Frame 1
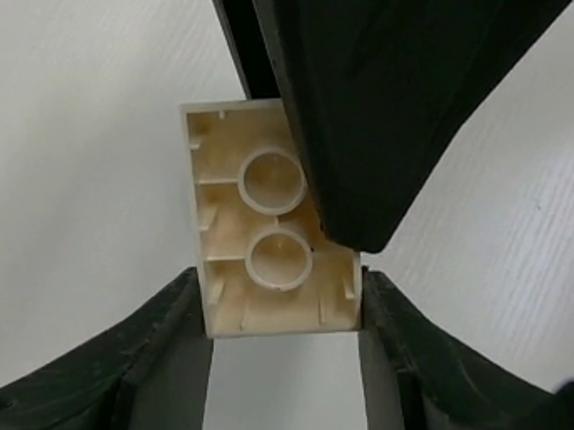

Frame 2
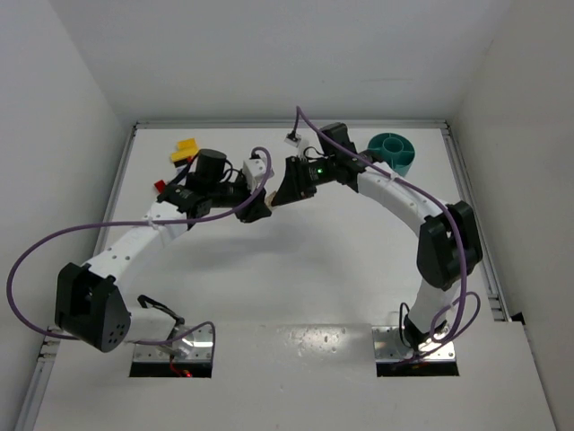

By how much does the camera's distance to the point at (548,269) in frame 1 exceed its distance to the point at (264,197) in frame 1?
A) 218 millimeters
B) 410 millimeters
A
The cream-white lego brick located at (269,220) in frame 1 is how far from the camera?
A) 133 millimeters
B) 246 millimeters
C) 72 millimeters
A
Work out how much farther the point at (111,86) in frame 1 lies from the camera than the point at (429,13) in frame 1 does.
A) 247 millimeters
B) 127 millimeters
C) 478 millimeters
A
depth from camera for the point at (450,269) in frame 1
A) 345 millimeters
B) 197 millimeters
A
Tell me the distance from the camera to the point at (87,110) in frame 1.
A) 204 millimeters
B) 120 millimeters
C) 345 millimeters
C
